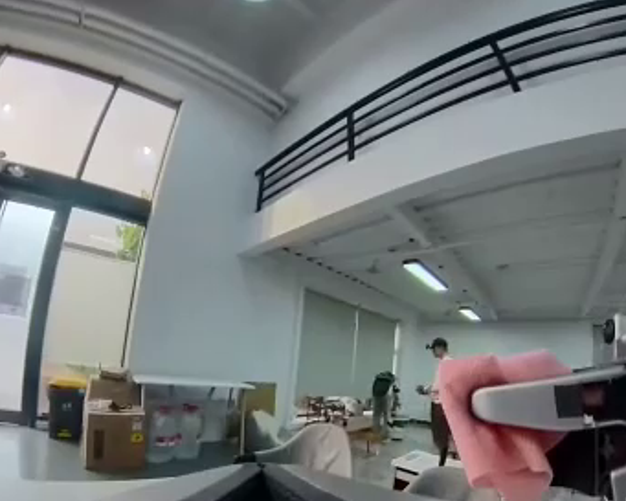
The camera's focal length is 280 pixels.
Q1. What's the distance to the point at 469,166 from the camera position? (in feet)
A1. About 6.1 feet.

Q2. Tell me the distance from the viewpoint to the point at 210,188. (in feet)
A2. About 11.6 feet.

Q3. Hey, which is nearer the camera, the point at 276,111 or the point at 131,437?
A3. The point at 131,437.

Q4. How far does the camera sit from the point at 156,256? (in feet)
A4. About 9.3 feet.

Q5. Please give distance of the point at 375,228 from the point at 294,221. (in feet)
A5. About 3.2 feet.

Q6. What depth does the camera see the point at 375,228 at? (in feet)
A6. About 10.8 feet.

